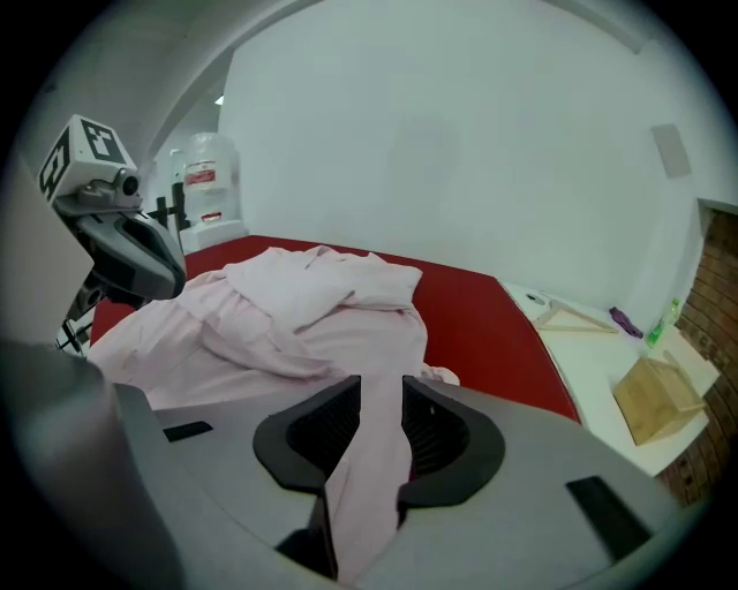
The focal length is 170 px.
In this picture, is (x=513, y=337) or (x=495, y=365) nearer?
(x=495, y=365)

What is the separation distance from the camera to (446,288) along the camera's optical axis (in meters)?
0.414

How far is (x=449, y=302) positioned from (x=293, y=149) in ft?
2.747

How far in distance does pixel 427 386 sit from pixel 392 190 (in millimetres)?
614

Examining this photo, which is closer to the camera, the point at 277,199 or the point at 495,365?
the point at 495,365

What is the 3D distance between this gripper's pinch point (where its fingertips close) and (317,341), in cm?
13.3

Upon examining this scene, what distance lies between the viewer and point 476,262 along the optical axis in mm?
553

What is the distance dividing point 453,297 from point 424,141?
0.506 m

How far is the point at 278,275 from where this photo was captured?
14.69 inches

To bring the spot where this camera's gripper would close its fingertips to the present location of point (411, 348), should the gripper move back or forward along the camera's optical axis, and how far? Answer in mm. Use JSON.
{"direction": "forward", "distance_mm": 111}

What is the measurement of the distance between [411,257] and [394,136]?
42.9 centimetres

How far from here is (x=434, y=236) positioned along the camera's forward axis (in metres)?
0.570

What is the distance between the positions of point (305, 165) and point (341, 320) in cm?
70.1

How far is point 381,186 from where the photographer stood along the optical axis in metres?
0.553

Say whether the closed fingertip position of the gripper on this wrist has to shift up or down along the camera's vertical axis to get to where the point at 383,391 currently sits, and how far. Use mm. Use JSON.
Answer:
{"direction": "down", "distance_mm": 45}

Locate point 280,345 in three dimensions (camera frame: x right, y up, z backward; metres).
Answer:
(-0.126, -0.069, -0.208)

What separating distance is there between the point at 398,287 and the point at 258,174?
0.907 meters

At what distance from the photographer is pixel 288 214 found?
0.709 m

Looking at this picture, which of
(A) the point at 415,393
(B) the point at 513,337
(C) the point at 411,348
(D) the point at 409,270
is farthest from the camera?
(D) the point at 409,270

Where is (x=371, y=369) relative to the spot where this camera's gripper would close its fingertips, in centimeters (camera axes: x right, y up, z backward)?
(0.2, -3.1, -7.7)

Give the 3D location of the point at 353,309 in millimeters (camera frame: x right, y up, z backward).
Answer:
(-38, -28, -288)

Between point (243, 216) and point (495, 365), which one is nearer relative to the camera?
point (495, 365)

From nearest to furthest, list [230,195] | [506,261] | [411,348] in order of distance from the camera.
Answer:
[411,348] < [506,261] < [230,195]

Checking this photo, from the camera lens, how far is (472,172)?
443 mm

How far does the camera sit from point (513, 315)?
12.89 inches

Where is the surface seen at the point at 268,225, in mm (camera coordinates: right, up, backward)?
(-549, 343, -769)

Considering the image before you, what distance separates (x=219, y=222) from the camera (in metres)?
0.669
